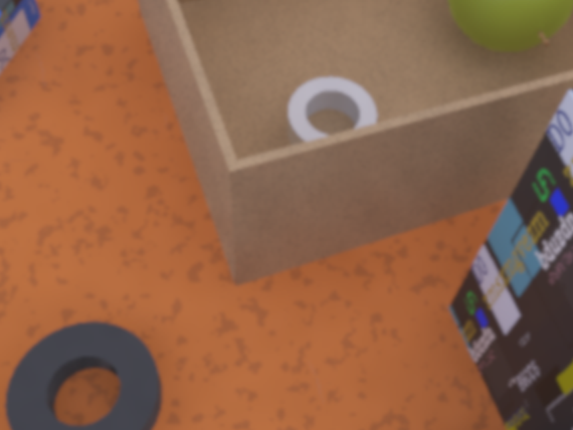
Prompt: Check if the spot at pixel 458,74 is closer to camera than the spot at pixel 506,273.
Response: no

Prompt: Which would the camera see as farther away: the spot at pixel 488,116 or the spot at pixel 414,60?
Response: the spot at pixel 414,60

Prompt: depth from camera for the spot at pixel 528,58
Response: 51.7 centimeters

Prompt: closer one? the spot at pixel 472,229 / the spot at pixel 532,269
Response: the spot at pixel 532,269

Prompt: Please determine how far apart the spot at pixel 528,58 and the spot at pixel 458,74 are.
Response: 5.2 centimeters

